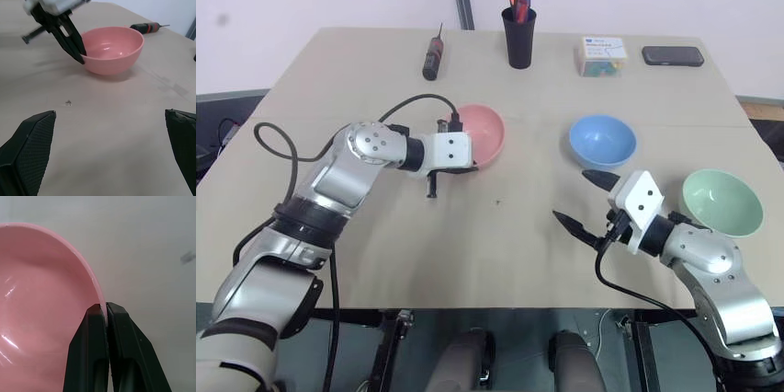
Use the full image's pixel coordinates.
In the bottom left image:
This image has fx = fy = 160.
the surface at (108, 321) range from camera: 3.2 inches
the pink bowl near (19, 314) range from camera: 5.4 inches
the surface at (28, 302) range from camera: 5.2 inches
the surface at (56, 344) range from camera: 5.0 inches
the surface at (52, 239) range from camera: 3.8 inches
